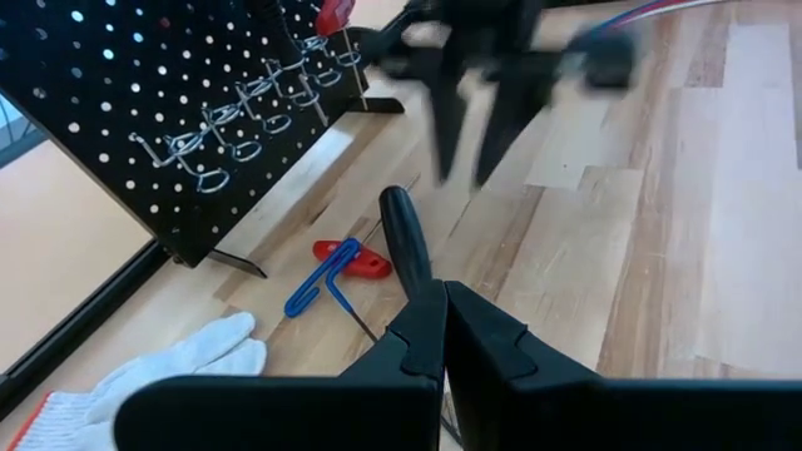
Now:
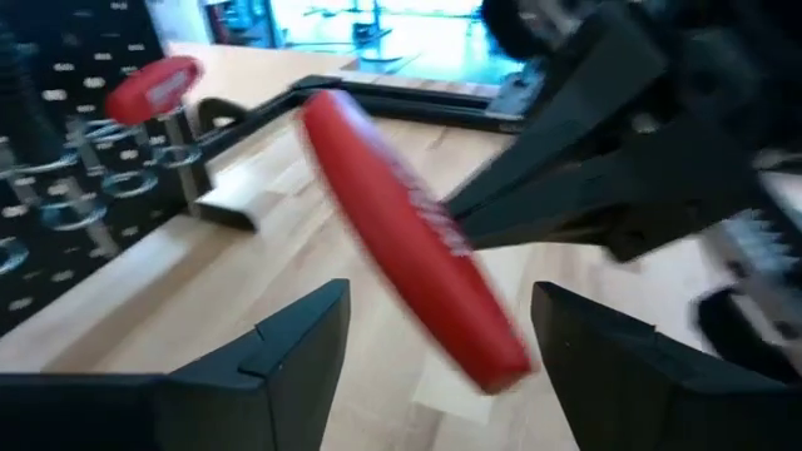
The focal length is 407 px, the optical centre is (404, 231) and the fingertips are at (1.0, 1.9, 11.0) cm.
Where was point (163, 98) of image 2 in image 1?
[341, 15]
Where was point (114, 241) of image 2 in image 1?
[323, 119]
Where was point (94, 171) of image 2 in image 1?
[310, 71]
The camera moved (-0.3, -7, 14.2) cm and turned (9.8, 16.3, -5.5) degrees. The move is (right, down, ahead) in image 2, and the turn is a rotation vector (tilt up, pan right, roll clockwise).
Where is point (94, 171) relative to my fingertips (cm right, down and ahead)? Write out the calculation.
Match in image 1: (310, 71)
Lens distortion: small
With the camera's turn undone = (310, 71) rotated by (-9.8, -16.3, 5.5) degrees = (199, 121)
Disparity in x = 199 − 94 = 105 px
Pixels from centre = 199 − 404 = -205 px
Depth = (focal length × move right − pixels from centre × move ahead) / disparity = (407 × (-0.3) − (-205) × 14.2) / 105 = (-122.1 − (-2911)) / 105 = 2788.9 / 105 = 26.6 cm
Right of the camera ≈ -20.6 cm
Down from the camera ≈ -4.0 cm
From the fingertips = (right, down, depth) − fingertips = (-20.6, -4.0, 26.6) − (1.0, 1.9, 11.0) = (-21.6, -5.9, 15.6) cm
Between the fingers? no
